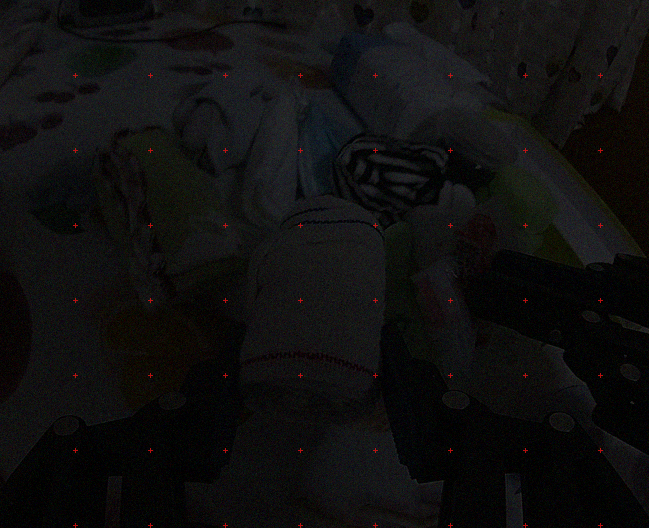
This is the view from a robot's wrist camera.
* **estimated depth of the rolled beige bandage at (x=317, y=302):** 3.9 inches.
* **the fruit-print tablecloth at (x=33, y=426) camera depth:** 4.2 inches.
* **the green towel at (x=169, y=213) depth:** 6.1 inches.
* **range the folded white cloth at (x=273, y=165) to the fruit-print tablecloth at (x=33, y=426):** 6.9 inches.
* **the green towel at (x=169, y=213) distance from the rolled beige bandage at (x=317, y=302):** 3.7 inches.
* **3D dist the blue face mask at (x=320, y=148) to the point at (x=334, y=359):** 6.9 inches.
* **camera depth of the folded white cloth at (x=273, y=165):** 7.3 inches.
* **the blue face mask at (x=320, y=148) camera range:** 9.2 inches.
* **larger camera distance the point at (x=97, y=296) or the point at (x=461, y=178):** The point at (x=461, y=178).
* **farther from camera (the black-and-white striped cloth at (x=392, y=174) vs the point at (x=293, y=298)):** The black-and-white striped cloth at (x=392, y=174).
